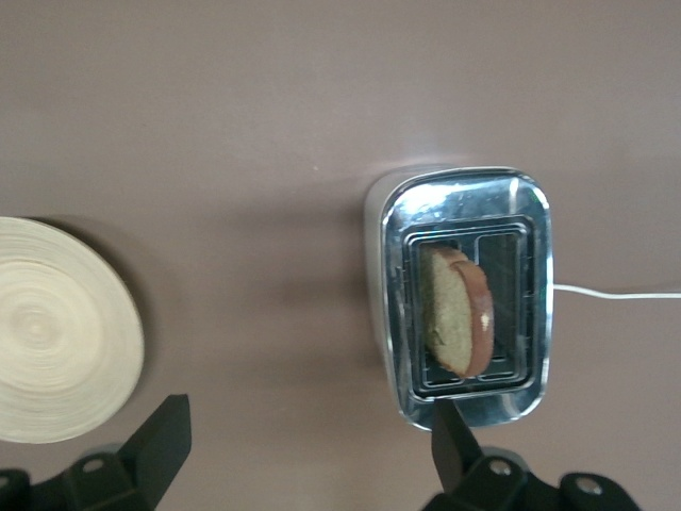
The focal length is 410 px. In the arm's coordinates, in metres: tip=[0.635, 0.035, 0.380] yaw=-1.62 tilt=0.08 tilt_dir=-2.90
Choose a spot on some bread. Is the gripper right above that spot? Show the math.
Bread: at (454, 292)
Where the gripper would land: (325, 247)
Gap right in the image ≈ 0.108 m
Gap up in the image ≈ -0.004 m
Image right, in the arm's axes = (cos(yaw), sin(yaw)) = (cos(-1.62), sin(-1.62)) = (-0.049, -0.999)
Image up, in the arm's axes = (-sin(yaw), cos(yaw)) = (0.999, -0.049)
Move = gap right * image right + gap up * image up = 0.108 * (-0.049, -0.999) + (-0.004) * (0.999, -0.049) = (-0.009, -0.108) m
New position = tip + move = (0.635, 0.035) + (-0.009, -0.108) = (0.626, -0.073) m
Distance to move = sqrt((-0.009)^2 + (-0.108)^2) = 0.108 m
Lined up (within 0.02 m)? 0.108 >= 0.02, so no
